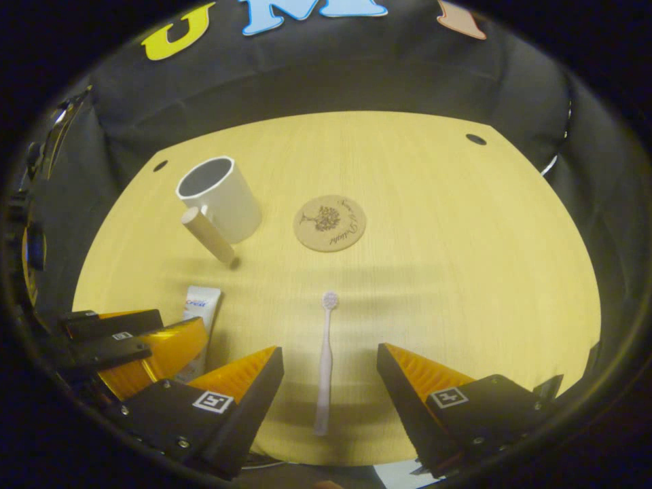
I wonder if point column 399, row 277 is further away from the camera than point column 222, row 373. yes
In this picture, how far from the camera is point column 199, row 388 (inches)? 2.6
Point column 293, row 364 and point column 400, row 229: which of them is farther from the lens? point column 400, row 229
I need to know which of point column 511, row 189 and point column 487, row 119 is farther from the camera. point column 487, row 119
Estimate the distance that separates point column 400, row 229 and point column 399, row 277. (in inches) 2.6
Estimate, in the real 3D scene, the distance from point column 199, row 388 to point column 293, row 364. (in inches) 4.4
